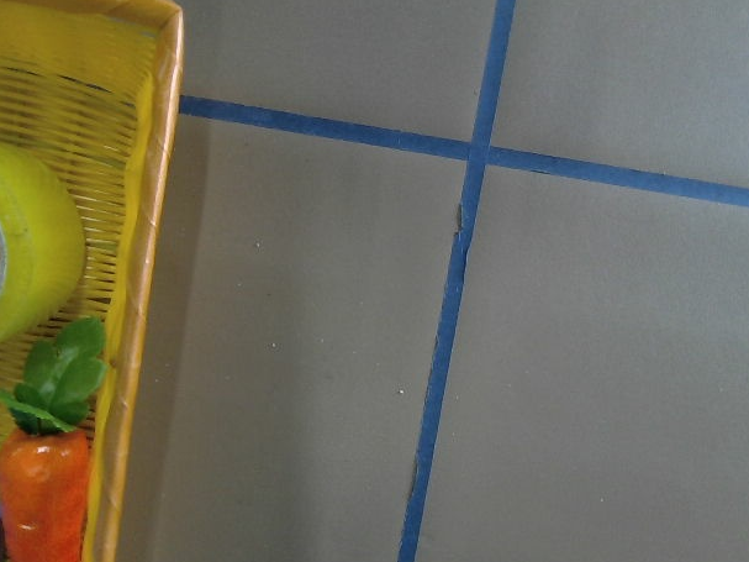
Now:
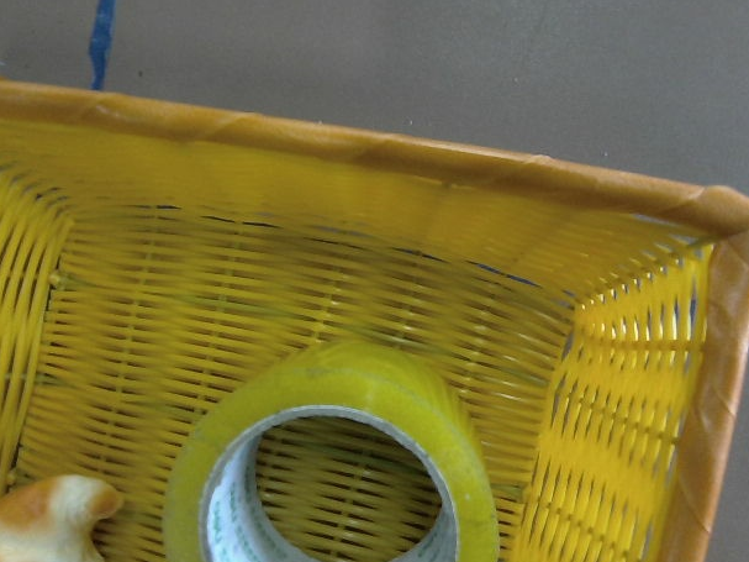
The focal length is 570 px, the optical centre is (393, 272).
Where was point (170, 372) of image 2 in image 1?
out of view
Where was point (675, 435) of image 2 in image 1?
[145, 169]
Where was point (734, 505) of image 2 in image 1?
[271, 252]
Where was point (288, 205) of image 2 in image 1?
out of view
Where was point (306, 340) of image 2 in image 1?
out of view
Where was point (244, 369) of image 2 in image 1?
out of view
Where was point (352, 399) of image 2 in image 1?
out of view
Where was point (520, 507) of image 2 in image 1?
[115, 258]
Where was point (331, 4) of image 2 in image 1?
out of view
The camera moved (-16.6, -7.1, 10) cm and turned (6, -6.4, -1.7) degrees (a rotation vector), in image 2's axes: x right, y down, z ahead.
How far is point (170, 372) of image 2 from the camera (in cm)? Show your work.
In image 1: out of view, so can't triangulate
Depth by eye ≈ 23.8 cm
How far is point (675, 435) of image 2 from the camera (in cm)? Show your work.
In image 1: (145, 169)
Lens distortion: small
Without the rotation = (145, 169) rotated by (-6, 6.4, 1.7) degrees = (222, 227)
Disparity in x = 222 − 675 = -453 px
Pixels from centre = 222 − 393 = -171 px
Depth = (focal length × move right − pixels from centre × move ahead) / disparity = (570 × (-16.6) − (-171) × 10) / (-453) = (-9462 − (-1710)) / (-453) = -7752 / (-453) = 17.1 cm
